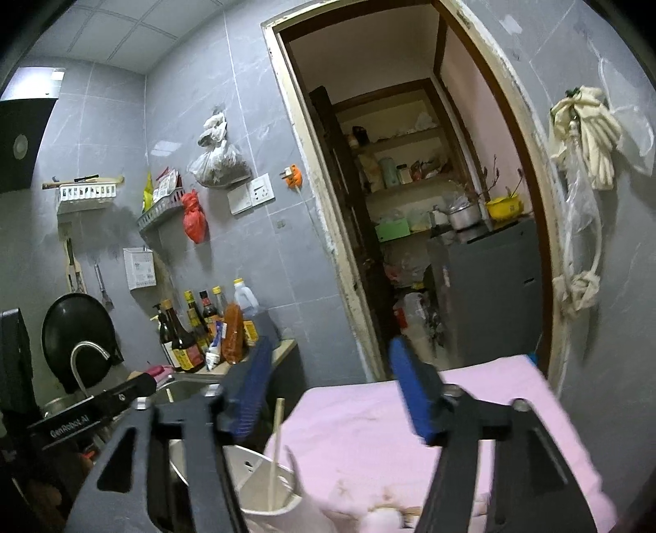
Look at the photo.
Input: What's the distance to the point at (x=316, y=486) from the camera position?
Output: About 25.4 centimeters.
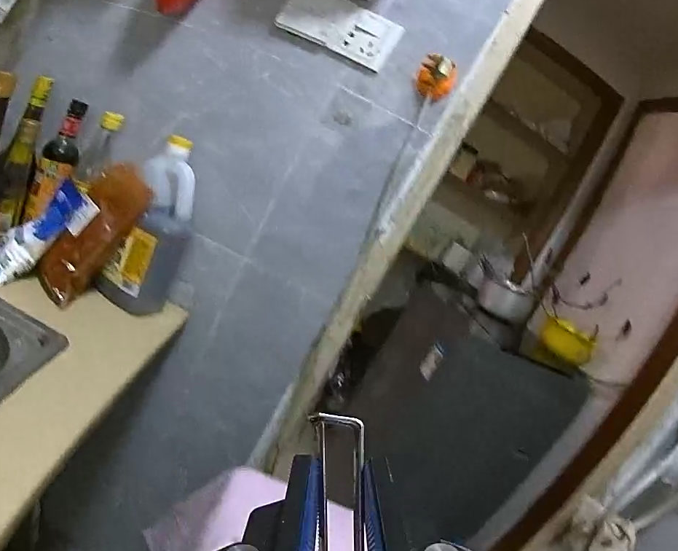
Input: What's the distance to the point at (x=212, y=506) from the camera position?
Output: About 38.7 centimeters.
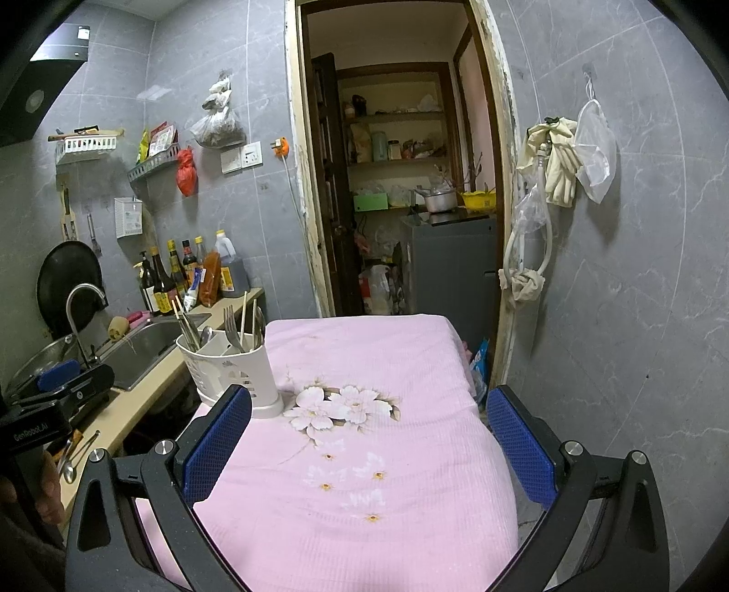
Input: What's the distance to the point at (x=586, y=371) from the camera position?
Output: About 60.8 centimeters.
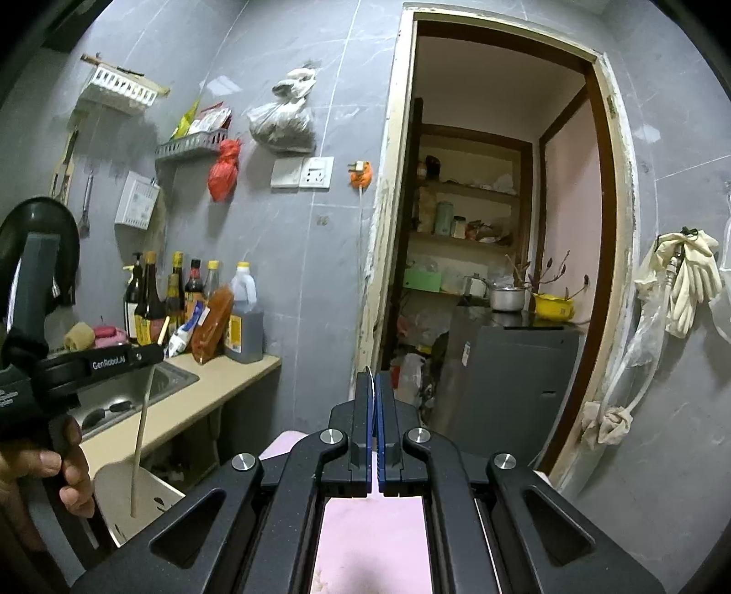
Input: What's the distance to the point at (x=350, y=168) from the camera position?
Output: About 61.9 centimeters.
